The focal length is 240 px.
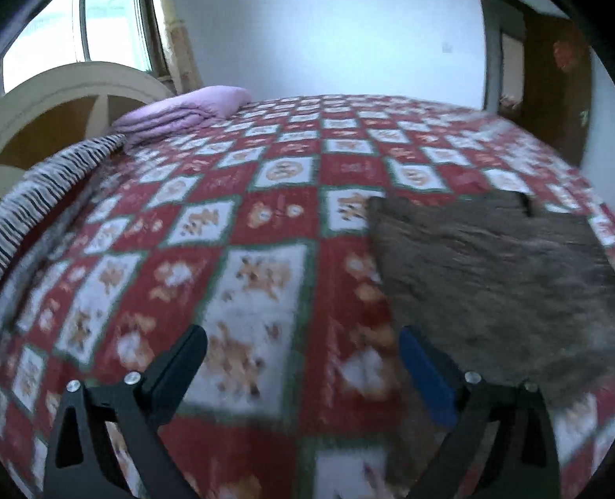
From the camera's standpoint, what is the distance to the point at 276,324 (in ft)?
0.528

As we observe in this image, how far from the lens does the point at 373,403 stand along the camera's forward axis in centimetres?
11.6

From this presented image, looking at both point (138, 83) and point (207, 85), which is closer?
point (138, 83)

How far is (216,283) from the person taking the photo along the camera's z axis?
0.641 feet

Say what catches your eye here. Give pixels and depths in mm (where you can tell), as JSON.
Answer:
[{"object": "folded purple blanket", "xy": [181, 109], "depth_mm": 649}, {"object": "red-and-white checked bedspread", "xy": [268, 211], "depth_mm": 266}, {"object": "brown-grey knitted garment", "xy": [496, 266], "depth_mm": 169}, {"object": "cream headboard", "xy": [72, 82]}, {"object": "striped cloth", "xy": [44, 188]}, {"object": "brown door", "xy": [551, 70]}]

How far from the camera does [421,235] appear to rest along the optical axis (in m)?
0.213

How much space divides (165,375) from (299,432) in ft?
0.277

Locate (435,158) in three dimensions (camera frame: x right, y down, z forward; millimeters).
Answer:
(228, -163, 365)

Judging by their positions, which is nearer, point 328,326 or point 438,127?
point 328,326

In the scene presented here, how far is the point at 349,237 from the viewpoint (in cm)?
22.2

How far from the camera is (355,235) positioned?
0.731ft

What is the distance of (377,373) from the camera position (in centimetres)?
12.9

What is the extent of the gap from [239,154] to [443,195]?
349 mm

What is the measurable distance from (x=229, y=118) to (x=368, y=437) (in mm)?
897

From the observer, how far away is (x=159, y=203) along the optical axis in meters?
0.319

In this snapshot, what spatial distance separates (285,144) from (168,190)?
222 millimetres

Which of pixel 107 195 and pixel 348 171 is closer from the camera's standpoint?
pixel 348 171

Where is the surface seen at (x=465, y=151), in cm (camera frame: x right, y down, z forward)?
(32.3, -20.3, 38.8)
